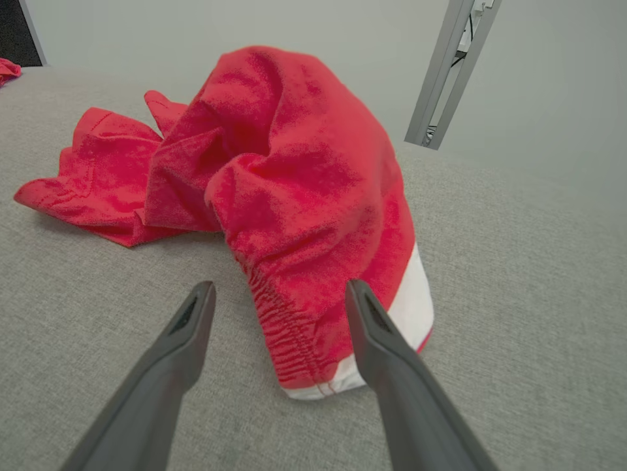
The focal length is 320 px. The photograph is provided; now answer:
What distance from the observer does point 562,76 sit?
1.734 feet

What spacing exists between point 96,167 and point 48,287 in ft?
0.32

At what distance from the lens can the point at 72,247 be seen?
0.17 m

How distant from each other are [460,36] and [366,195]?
1.840 ft

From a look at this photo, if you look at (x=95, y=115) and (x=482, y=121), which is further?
(x=482, y=121)

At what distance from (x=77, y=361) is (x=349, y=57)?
0.62 meters

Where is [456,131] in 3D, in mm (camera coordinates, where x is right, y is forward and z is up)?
(256, 625, 187)

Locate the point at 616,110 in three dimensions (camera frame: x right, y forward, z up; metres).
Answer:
(0.452, 0.526, 0.186)

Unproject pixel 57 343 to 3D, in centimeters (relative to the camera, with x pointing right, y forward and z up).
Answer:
(-12.1, 13.4, -5.1)

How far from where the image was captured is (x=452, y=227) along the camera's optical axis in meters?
0.24

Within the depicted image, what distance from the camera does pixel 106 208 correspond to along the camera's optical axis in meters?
0.19

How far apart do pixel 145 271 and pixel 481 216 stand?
241 mm

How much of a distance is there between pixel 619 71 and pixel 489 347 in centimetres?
55.9

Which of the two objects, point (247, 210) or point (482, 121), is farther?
point (482, 121)

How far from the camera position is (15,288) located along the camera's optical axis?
0.15 m

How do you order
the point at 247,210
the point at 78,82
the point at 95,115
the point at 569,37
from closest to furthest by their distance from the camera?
the point at 247,210
the point at 95,115
the point at 78,82
the point at 569,37

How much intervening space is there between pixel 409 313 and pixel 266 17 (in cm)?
63.6

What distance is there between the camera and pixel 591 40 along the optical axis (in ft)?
1.62

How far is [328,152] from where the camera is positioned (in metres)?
0.12

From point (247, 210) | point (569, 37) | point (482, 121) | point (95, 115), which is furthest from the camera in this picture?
point (482, 121)

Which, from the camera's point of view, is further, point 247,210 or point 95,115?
point 95,115

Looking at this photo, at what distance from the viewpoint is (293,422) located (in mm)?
127

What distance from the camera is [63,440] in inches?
4.29
